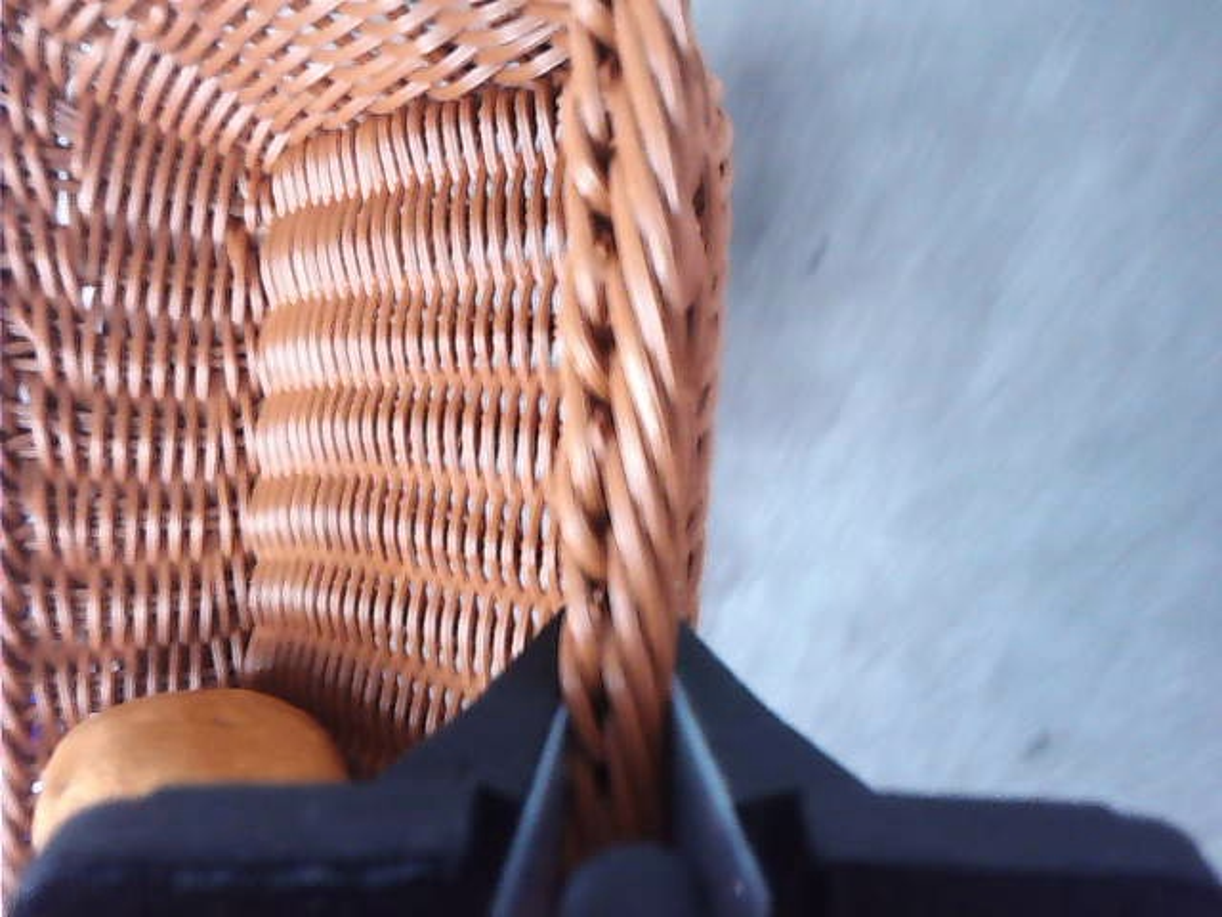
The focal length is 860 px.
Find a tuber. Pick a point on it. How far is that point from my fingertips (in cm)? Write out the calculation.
Where the fingertips would meet: at (625, 621), depth ≈ 13.4 cm
Tuber: at (182, 755), depth ≈ 17.7 cm
Ahead = object depth − fingertip depth = 17.7 − 13.4 = 4.3 cm
Right of the fingertips ≈ -9.1 cm
Down from the fingertips ≈ 3.6 cm
Straight-line distance = √(ahead² + right² + down²) = √(4.3² + (-9.1)² + 3.6²) = 10.7 cm
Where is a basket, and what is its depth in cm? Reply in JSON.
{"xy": [621, 383], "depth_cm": 9.5}
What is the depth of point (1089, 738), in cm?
23.3
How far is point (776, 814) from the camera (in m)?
0.070
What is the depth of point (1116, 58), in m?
0.247
